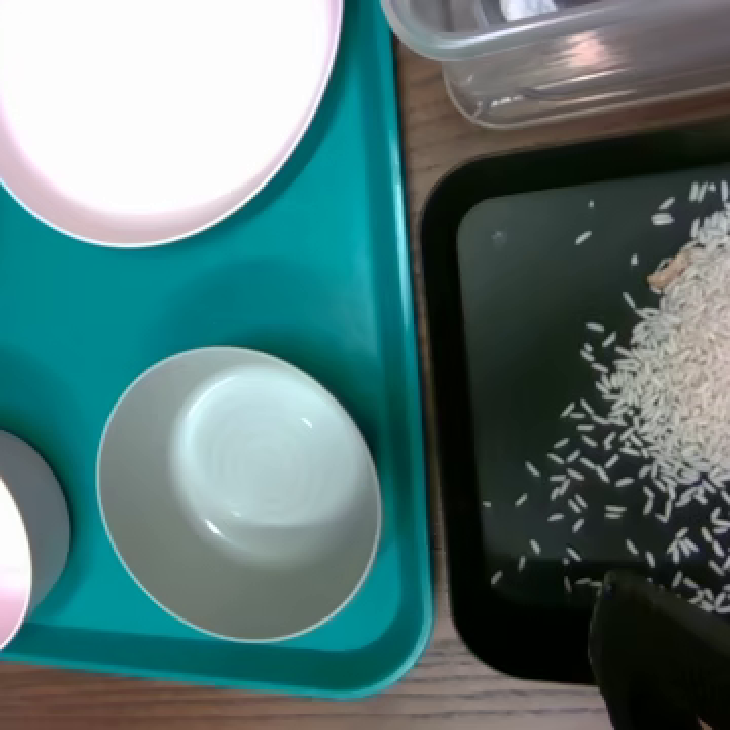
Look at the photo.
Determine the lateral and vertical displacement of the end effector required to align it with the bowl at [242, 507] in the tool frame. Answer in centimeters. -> left by 1.6 centimeters, down by 11.8 centimeters
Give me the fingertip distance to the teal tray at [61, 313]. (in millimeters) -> 267 millimeters
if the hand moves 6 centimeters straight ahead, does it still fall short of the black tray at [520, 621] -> yes
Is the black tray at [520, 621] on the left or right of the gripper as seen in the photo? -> right
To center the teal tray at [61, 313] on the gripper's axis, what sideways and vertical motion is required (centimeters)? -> left by 10.9 centimeters, down by 4.4 centimeters
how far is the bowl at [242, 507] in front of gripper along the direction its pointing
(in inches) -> 7.1 inches
